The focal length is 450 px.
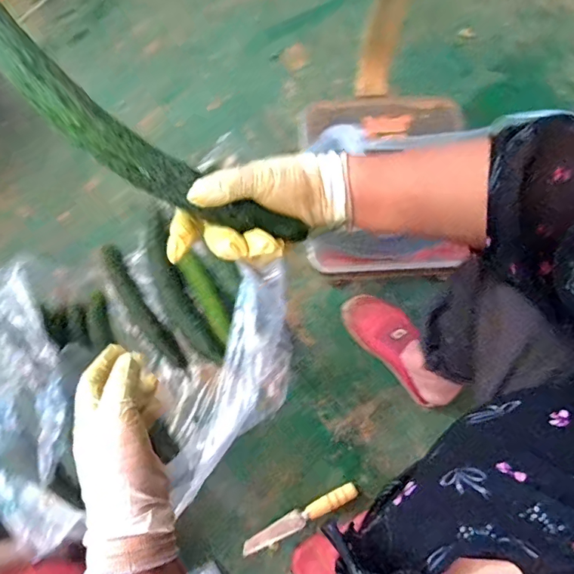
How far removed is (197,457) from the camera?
706 millimetres

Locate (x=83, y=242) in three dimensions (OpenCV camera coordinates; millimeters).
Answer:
(-464, -102, 1023)

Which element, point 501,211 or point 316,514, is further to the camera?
point 316,514

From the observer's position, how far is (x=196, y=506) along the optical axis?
0.743 meters

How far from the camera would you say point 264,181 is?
33.6 cm

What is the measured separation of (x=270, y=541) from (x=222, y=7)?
44.24 inches

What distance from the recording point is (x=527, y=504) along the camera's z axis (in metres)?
0.184

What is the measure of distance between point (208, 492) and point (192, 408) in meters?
0.140

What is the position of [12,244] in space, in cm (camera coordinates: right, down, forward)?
(-59.6, -9.3, 97.4)

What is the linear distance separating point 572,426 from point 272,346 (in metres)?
0.577

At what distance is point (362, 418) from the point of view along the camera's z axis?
0.781 metres

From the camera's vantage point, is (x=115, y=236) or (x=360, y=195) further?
(x=115, y=236)

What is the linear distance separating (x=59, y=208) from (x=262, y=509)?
748 mm

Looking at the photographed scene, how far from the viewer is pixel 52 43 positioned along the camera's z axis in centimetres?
100.1

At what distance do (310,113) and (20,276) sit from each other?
1.871ft

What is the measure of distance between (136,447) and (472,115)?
1.018 metres

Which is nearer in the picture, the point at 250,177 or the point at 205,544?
the point at 250,177

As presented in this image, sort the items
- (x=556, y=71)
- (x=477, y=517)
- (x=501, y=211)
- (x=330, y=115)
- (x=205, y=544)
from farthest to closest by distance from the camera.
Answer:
(x=556, y=71) → (x=330, y=115) → (x=205, y=544) → (x=501, y=211) → (x=477, y=517)

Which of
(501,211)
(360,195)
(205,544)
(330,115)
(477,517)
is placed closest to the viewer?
(477,517)

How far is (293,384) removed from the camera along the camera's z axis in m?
0.795

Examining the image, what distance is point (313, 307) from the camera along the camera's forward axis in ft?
2.694

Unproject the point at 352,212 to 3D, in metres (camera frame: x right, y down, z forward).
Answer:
(0.053, -0.060, 0.363)

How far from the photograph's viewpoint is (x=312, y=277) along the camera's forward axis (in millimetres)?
825
